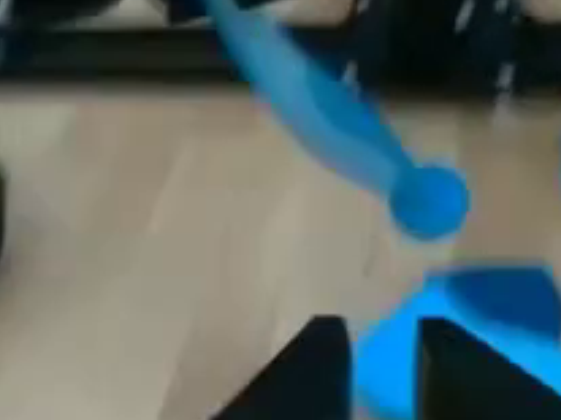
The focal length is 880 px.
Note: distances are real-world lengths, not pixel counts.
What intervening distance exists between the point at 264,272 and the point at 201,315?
0.148 feet

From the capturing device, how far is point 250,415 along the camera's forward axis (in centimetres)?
7.9

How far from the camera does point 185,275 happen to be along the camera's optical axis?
1.677 ft

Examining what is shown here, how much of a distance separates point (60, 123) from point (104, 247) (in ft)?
0.49

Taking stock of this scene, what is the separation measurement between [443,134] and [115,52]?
0.873 ft

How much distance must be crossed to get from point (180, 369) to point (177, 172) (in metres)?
0.17

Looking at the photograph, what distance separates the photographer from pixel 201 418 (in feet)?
1.42

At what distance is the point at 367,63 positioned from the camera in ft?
2.04

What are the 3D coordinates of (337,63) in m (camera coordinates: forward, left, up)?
(0.635, -0.041, 0.106)

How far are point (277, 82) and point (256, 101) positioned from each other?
0.41 m

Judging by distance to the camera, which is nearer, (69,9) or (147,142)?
(69,9)

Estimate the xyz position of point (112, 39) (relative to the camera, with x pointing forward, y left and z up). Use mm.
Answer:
(701, 133, 136)

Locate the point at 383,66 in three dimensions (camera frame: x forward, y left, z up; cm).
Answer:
(62.1, -7.3, 10.2)

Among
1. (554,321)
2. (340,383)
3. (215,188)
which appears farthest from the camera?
(215,188)

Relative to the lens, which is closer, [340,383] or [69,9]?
[340,383]

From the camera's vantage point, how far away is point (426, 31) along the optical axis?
1.975ft

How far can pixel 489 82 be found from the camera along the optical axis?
61.1cm

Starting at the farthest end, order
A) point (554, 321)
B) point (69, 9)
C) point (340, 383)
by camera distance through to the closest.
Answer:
point (554, 321), point (69, 9), point (340, 383)

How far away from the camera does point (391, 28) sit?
0.61 metres

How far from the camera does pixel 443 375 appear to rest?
9.1 centimetres

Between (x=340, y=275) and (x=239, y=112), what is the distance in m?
0.18

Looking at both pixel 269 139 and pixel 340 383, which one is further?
pixel 269 139

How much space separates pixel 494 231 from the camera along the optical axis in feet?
1.68
